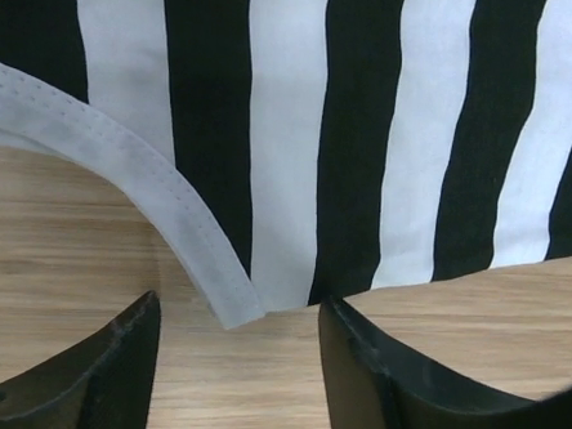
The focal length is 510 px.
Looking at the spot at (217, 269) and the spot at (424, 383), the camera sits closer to the spot at (424, 383).
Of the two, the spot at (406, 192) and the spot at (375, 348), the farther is the spot at (406, 192).
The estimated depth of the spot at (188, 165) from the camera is 131 millimetres.
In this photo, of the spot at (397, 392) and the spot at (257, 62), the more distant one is the spot at (257, 62).
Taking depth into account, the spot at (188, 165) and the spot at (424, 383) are 79 millimetres apart.
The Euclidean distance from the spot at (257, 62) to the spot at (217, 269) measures 56 millimetres.
